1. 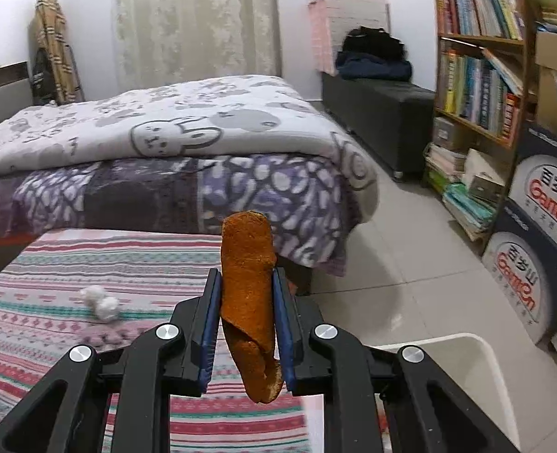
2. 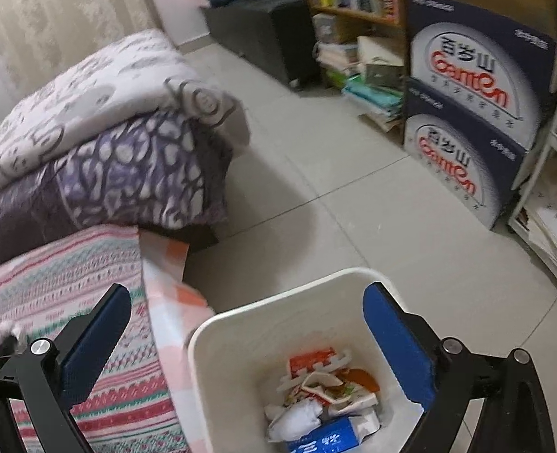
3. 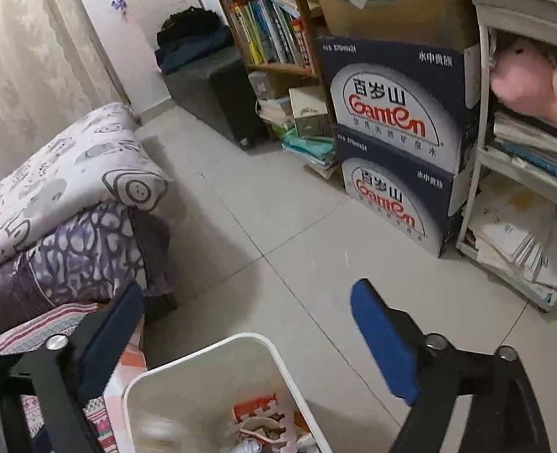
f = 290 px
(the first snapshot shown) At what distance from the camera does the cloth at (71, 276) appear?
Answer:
The cloth at (71, 276) lies at roughly 38.8 cm from the camera.
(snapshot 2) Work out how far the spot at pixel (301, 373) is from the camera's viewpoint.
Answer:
The scene depth at the spot at pixel (301, 373) is 43.0 cm.
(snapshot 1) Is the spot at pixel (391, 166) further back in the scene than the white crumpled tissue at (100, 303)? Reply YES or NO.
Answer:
YES.
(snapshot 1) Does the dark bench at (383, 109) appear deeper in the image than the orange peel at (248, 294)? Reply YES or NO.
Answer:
YES.
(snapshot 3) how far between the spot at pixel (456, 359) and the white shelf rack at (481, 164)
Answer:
The distance from the spot at pixel (456, 359) to the white shelf rack at (481, 164) is 50.3 cm.
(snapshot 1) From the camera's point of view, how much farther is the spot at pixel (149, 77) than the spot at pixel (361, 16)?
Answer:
The depth of the spot at pixel (149, 77) exceeds that of the spot at pixel (361, 16) by 60.0 cm.
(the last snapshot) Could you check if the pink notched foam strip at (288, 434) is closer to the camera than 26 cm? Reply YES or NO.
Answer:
NO.
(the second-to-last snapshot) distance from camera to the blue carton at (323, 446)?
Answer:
The distance between the camera and the blue carton at (323, 446) comes out to 34.4 cm.
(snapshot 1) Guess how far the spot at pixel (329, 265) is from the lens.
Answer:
The spot at pixel (329, 265) sits 56.2 cm from the camera.
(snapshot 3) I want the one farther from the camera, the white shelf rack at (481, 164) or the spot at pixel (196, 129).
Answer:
In terms of distance to the camera, between the white shelf rack at (481, 164) and the spot at pixel (196, 129) the larger belongs to the spot at pixel (196, 129).
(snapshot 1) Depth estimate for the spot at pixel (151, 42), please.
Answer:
The spot at pixel (151, 42) sits 196.1 cm from the camera.
